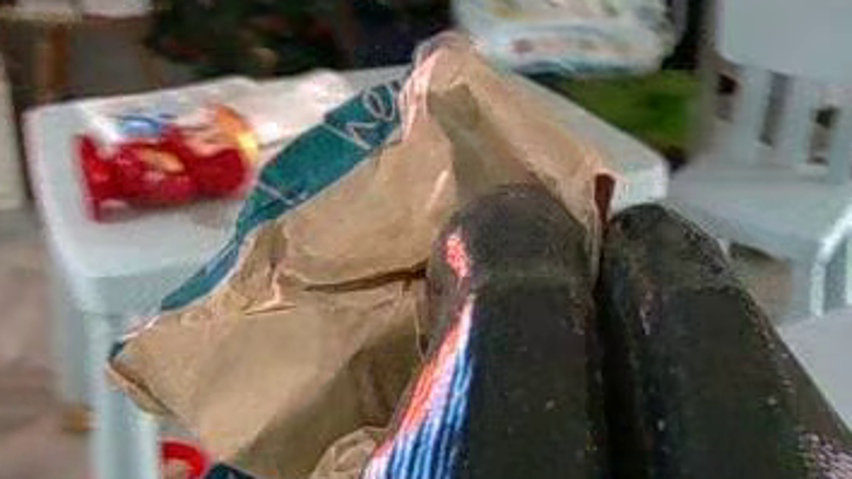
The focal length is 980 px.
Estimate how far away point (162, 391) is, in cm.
11.3
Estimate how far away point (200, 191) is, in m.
1.02
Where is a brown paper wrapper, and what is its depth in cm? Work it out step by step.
Position in the image: (297, 355)
Endpoints: (203, 444), (549, 103)
Size in the image = sqrt((549 - 203)**2 + (444 - 103)**2) = 486 px
True size ~ 5.5 cm
Depth = focal length * true size / size in the image = 980 * 5.5 / 486 = 11.1 cm
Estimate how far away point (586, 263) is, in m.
0.08
